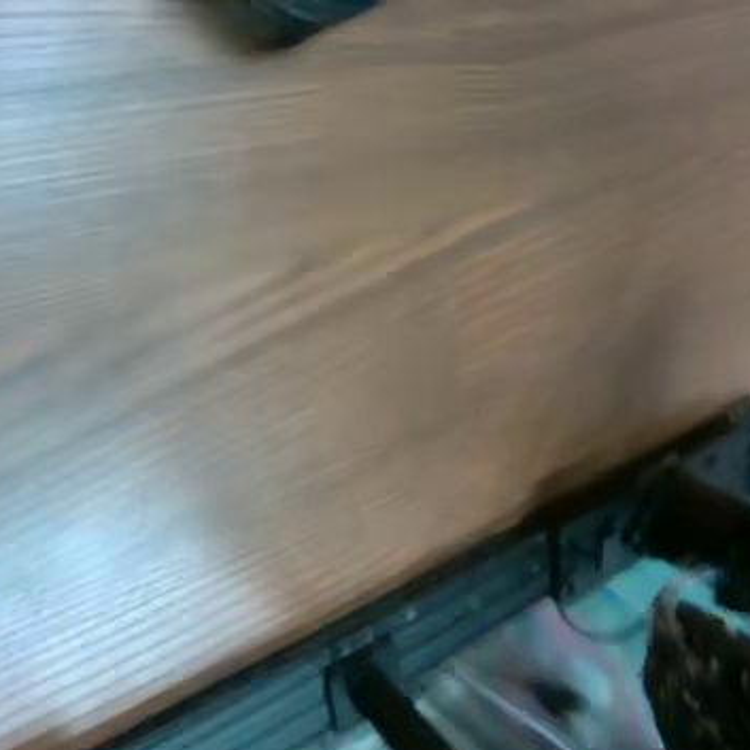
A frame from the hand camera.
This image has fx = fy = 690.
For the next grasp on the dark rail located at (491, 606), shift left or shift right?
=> right
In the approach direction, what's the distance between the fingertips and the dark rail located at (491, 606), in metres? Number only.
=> 0.260
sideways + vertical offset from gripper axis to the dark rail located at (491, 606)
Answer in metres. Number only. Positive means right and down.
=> 0.108, 0.246
